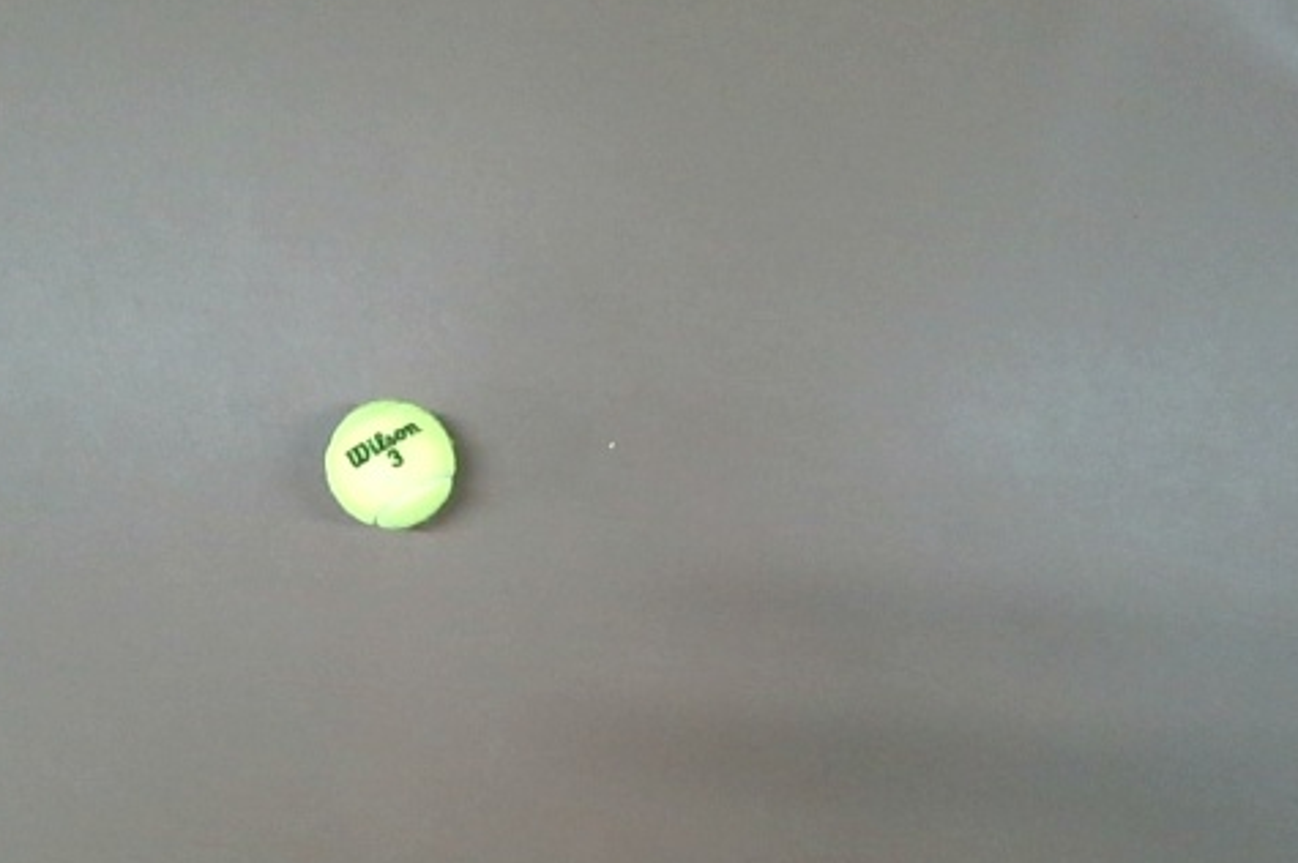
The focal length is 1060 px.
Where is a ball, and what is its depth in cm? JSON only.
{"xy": [386, 465], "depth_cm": 54.7}
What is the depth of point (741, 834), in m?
0.64
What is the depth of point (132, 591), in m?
0.62
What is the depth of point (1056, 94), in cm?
58.9
